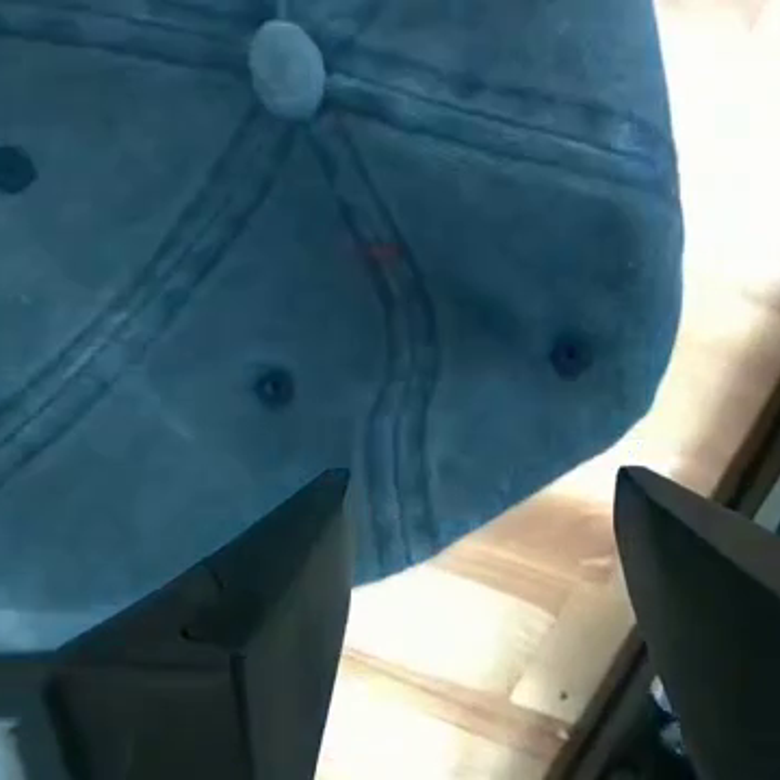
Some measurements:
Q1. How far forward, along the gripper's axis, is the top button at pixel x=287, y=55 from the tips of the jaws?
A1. roughly 2.0 inches

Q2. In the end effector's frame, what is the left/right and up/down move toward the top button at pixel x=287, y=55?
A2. left by 1.5 inches, up by 2.7 inches

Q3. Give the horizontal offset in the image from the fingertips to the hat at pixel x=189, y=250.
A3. left by 2.3 inches

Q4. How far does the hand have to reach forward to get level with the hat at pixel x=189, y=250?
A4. roughly 1.8 inches

